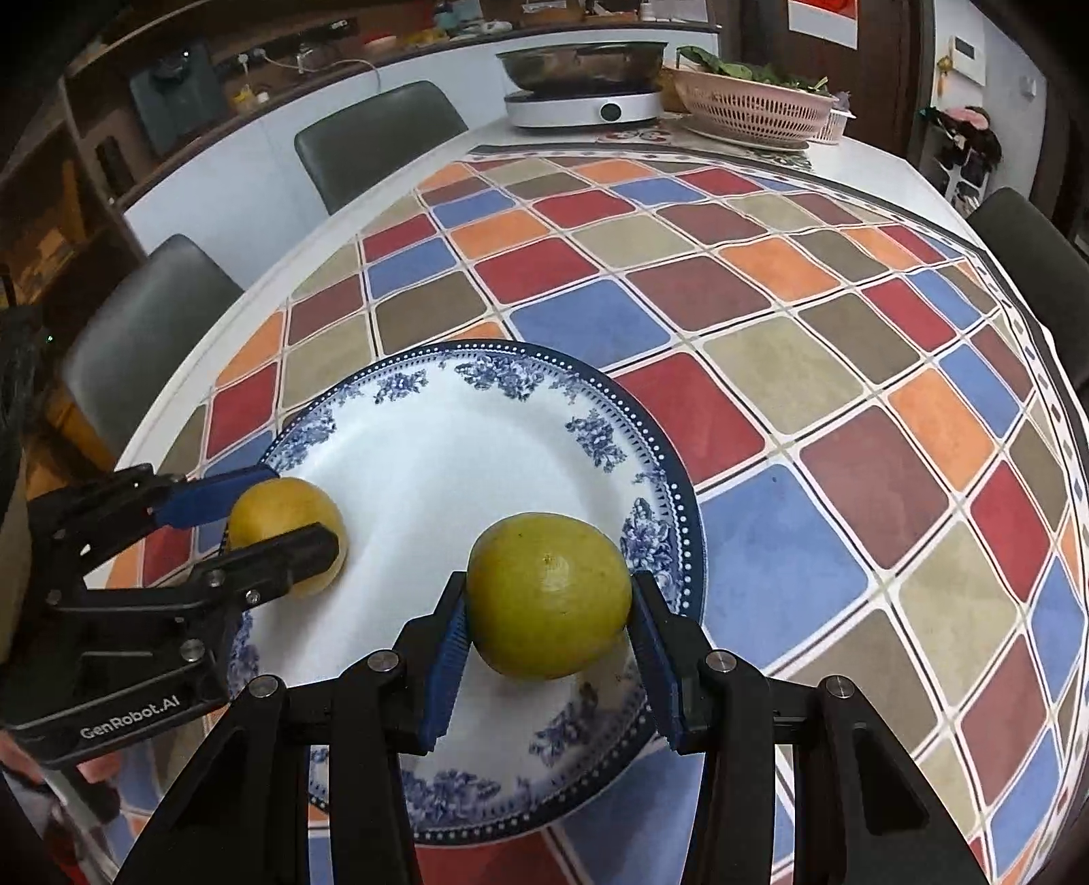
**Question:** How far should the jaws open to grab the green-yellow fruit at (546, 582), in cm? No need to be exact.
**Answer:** approximately 4 centimeters

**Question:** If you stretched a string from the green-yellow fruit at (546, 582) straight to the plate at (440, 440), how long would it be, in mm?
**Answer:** approximately 107 millimeters

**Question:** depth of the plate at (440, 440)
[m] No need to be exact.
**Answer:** approximately 0.19 meters

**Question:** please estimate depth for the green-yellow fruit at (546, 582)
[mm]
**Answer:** approximately 100 millimeters

